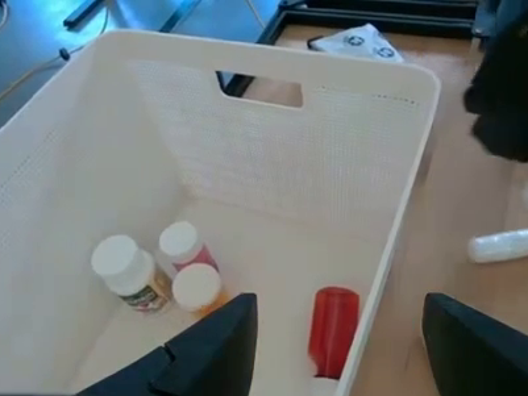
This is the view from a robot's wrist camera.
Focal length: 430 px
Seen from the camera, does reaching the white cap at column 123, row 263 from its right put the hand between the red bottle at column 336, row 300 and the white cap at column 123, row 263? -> yes
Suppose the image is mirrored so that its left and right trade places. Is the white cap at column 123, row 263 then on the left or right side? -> right
